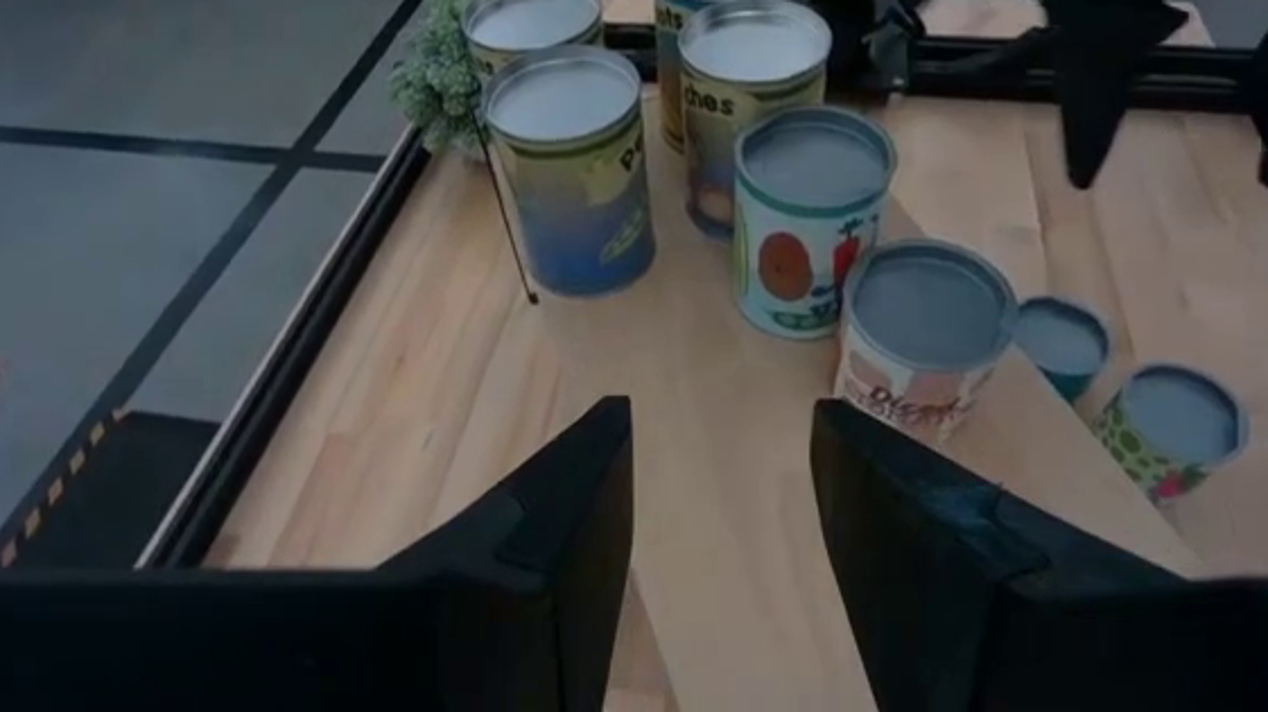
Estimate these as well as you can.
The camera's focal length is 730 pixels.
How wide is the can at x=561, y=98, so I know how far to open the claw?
5.9 centimeters.

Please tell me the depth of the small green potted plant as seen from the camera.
56.7 centimeters.

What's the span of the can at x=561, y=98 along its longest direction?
11.2 centimeters.

